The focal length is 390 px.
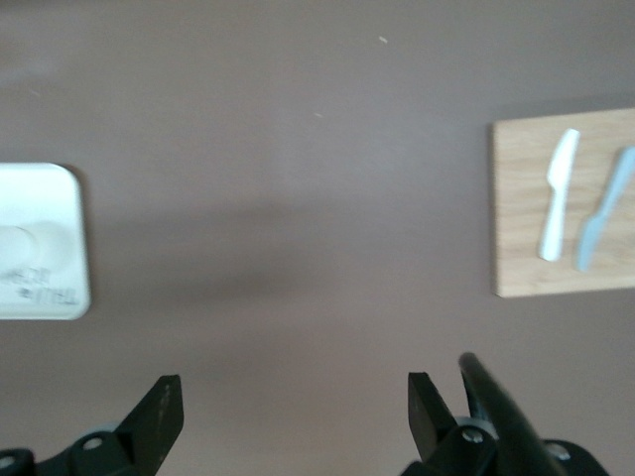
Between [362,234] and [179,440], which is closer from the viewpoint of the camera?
[362,234]

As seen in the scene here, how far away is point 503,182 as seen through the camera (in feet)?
1.66

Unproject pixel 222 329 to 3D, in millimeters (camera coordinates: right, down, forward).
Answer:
(-141, 131, 556)

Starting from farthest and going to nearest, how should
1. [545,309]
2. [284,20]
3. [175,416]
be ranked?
[545,309] → [284,20] → [175,416]

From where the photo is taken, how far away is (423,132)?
50.7cm

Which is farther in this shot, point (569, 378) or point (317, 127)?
point (569, 378)

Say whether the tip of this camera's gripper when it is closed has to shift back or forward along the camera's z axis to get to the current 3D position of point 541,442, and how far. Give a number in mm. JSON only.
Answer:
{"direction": "back", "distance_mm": 66}

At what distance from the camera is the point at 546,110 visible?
0.50 m

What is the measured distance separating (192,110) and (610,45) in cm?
54.5

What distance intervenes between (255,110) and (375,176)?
182mm

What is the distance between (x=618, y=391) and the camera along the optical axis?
55.7 cm

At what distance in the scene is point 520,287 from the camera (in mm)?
527

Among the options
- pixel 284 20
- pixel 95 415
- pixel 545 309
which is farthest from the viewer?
pixel 95 415

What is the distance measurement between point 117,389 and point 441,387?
1.585 ft

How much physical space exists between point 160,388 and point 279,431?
0.50 meters

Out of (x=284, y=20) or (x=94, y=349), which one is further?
(x=94, y=349)

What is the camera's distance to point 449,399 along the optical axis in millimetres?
564

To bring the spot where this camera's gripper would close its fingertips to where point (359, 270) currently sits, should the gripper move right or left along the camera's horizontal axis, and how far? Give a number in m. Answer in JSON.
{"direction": "right", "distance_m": 0.066}

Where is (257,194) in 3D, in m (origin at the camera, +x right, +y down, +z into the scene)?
(-0.085, -0.061, 0.525)

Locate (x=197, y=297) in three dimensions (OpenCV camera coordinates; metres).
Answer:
(-0.175, 0.082, 0.549)

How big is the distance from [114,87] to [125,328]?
1.106 feet

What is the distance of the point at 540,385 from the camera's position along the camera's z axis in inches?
21.96

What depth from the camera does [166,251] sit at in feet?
1.77

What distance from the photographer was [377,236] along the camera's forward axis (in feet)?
1.74

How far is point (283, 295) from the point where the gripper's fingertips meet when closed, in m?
0.38

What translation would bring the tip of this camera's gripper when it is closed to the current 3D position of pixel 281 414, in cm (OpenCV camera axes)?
(-4.7, 20.2, 41.0)

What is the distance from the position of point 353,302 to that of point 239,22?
403 mm
